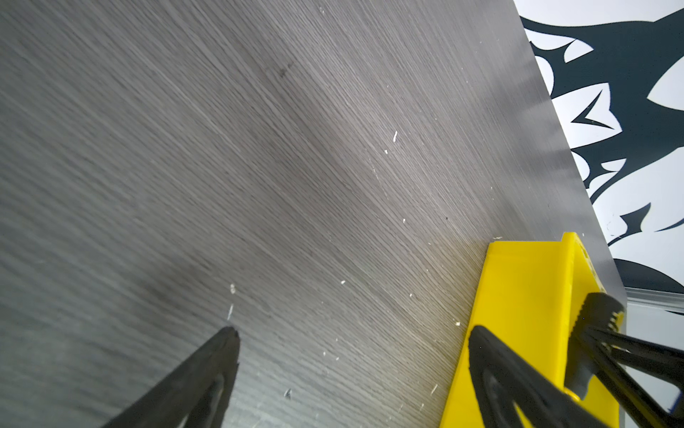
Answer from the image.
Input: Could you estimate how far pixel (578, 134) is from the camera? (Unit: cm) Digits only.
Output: 49.2
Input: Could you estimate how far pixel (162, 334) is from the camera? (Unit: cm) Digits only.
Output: 10.6
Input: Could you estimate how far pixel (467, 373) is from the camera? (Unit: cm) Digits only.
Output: 20.8
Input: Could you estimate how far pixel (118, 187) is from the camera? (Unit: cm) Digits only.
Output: 10.3
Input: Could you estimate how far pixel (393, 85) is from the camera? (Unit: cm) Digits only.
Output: 20.7
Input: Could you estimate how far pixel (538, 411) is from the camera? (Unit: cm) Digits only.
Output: 6.1
